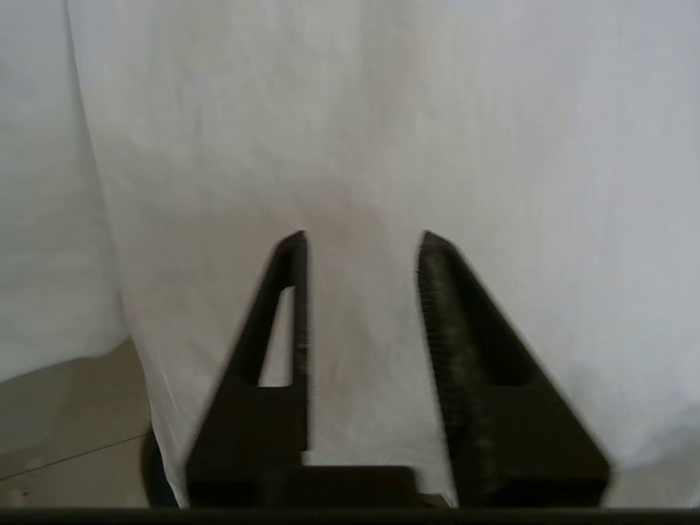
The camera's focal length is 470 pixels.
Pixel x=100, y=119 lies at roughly 130 mm from the camera.
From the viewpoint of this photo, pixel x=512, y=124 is 177 mm away.
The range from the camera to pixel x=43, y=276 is 138 mm.
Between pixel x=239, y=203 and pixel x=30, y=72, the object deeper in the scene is pixel x=239, y=203.
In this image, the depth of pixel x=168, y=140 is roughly 142 mm.
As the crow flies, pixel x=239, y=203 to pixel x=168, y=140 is 29 mm.
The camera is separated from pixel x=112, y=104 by 131 mm.
